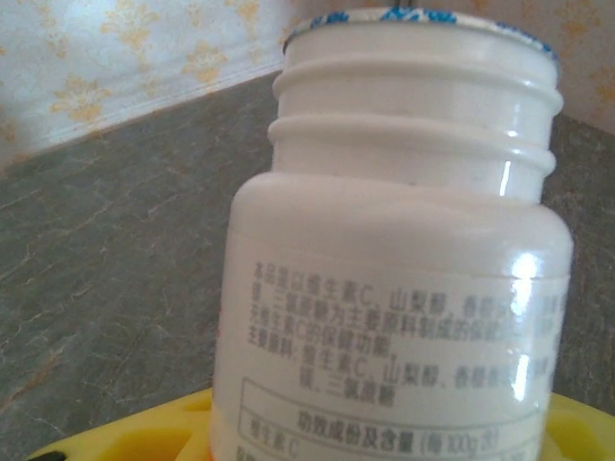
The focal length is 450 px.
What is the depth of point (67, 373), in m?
0.277
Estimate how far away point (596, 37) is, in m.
0.545
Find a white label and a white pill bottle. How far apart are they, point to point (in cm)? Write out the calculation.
White label: at (372, 383), depth: about 5.0 cm
White pill bottle: at (397, 274), depth: about 4.9 cm
Gap in the image plane: about 1.3 cm
Depth gap = 5.0 - 4.9 = 0.1 cm
Distance = sqrt(gap in the image plane^2 + depth gap^2) = sqrt(1.3^2 + 0.1^2) = 1.3 cm
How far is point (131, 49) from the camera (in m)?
0.464
